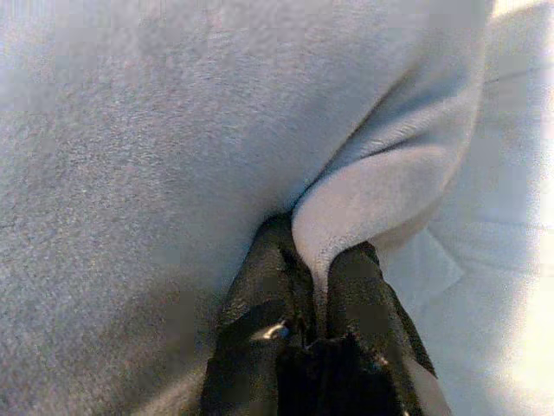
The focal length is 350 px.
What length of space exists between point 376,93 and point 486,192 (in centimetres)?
15.8

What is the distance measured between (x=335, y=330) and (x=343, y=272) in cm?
1.1

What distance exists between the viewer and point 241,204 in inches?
3.02

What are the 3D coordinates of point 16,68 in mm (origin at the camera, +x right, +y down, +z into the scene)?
(-43, -22, 57)

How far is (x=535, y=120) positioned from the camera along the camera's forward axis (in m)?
0.210

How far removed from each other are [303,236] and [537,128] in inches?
7.98

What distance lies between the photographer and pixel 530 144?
0.203 meters

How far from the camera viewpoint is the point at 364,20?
0.224 feet

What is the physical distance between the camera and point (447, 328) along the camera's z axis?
0.561ft

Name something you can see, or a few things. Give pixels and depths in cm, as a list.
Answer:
- cloth (155,130): 6.2 cm

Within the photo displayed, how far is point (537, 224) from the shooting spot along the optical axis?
0.577ft

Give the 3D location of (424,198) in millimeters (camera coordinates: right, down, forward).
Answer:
(35, -1, 84)

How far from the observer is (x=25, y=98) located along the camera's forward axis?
5.7cm

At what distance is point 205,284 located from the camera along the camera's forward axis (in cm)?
7.6

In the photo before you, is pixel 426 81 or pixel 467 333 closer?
pixel 426 81

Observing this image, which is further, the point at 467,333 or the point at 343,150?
the point at 467,333

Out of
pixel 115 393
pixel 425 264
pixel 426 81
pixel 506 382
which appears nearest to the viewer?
pixel 115 393

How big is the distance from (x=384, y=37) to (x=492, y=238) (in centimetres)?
15.3
